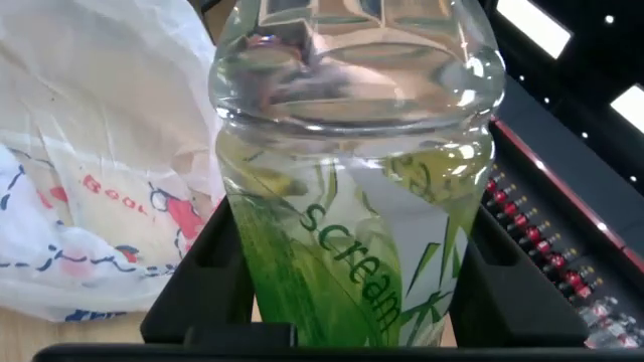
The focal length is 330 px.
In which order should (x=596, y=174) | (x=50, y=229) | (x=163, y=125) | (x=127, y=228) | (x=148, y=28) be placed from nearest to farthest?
1. (x=50, y=229)
2. (x=127, y=228)
3. (x=148, y=28)
4. (x=163, y=125)
5. (x=596, y=174)

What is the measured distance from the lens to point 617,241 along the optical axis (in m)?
1.688

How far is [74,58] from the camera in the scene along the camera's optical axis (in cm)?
29.8

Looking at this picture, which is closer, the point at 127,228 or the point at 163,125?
the point at 127,228

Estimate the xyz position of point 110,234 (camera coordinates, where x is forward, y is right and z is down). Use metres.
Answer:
(0.242, -0.154, 0.039)

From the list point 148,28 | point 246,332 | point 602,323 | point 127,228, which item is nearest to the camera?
point 246,332

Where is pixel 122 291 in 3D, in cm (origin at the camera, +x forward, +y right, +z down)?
(17.9, -10.7, 5.9)

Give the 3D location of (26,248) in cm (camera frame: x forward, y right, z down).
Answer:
(15.4, -13.7, 3.1)

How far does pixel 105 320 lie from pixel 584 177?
2.494 m

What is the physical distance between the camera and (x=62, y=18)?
275mm

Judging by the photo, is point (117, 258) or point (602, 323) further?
point (602, 323)

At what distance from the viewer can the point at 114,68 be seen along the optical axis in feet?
1.044

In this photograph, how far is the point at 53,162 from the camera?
0.241 meters

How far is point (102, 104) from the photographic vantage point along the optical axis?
12.82 inches

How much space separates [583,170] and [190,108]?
2.413 meters

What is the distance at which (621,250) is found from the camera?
1.663 meters

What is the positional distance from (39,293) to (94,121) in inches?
7.85

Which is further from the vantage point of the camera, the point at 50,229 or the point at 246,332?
the point at 50,229

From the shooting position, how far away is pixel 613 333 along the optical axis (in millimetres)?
1567

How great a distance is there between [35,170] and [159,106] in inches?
5.98

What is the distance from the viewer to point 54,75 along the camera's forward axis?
29.3 cm

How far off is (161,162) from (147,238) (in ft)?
0.368
